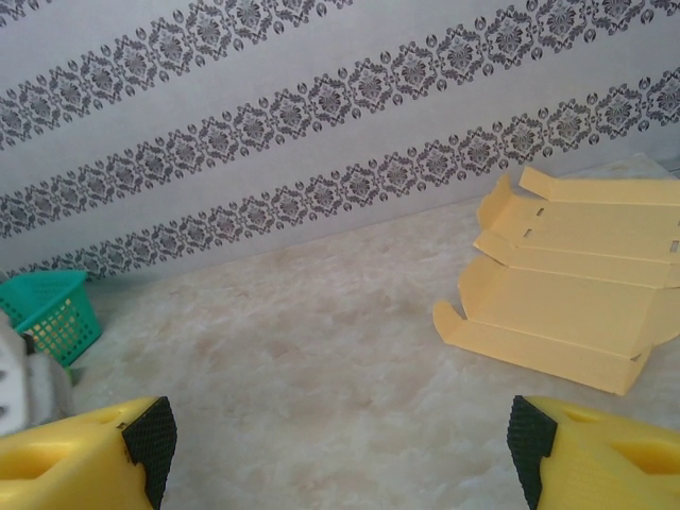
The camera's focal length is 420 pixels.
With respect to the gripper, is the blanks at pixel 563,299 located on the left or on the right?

Hmm, right.

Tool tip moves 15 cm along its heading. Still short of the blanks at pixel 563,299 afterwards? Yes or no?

Yes.

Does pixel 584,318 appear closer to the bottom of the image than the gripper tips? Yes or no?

No.

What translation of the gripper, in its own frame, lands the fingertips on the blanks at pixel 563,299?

Move 22.1 cm right, 14.1 cm down and 28.2 cm forward.

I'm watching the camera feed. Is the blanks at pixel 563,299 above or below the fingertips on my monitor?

In the picture, the blanks at pixel 563,299 is above the fingertips.

